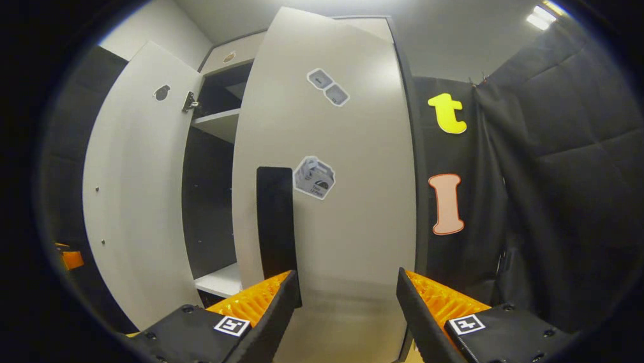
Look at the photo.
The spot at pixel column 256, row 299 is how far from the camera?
Looks like 10.0 centimeters.
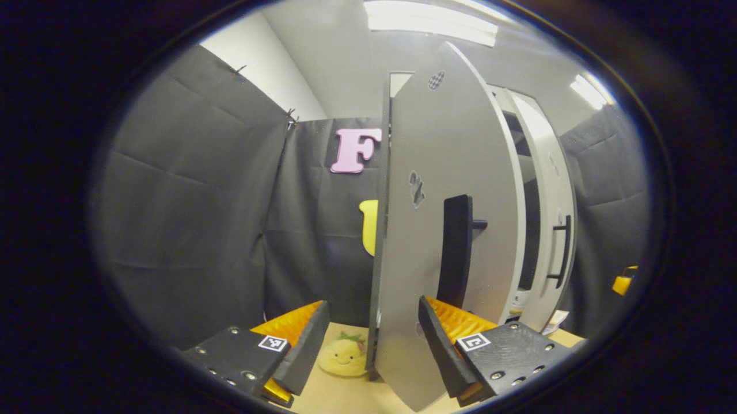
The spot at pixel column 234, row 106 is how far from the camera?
Looks like 61.4 centimeters.
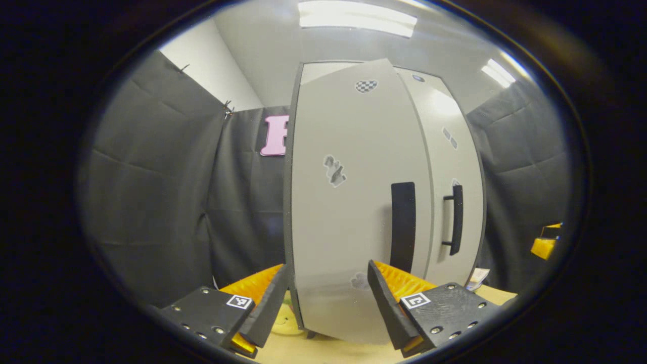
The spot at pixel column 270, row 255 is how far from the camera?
Looks like 80.7 centimeters.
